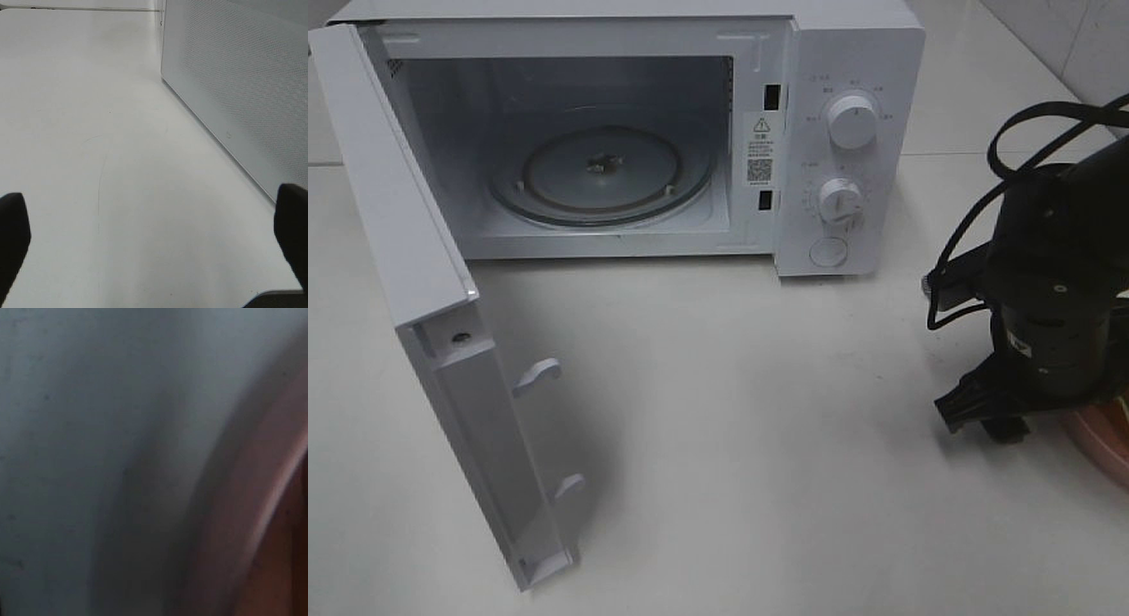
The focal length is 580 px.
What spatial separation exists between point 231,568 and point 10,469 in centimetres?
4.9

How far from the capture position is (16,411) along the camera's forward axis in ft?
0.390

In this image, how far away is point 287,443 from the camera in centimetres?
11.5

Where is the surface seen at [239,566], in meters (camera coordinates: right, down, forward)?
(0.016, 0.020, 0.111)

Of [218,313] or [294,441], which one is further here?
[218,313]

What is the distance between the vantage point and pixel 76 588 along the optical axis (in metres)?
0.132

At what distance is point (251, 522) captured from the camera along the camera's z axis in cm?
11.2

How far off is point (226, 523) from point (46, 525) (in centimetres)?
3.9

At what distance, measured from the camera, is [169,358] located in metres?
0.132

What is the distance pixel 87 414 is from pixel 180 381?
24 millimetres

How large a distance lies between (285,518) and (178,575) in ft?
0.097

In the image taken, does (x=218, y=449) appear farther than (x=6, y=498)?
Yes

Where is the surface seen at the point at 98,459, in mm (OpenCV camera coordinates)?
(-12, -1, 129)

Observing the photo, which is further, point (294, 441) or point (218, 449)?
point (218, 449)

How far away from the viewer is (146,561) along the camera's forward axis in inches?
5.45

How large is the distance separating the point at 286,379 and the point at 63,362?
0.058 m

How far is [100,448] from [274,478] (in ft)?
0.128

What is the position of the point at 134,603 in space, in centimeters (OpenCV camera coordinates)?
(-0.5, 3.4, 13.9)

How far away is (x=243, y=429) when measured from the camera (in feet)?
0.473

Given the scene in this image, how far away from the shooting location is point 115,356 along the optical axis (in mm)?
126

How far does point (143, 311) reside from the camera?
12.7 cm
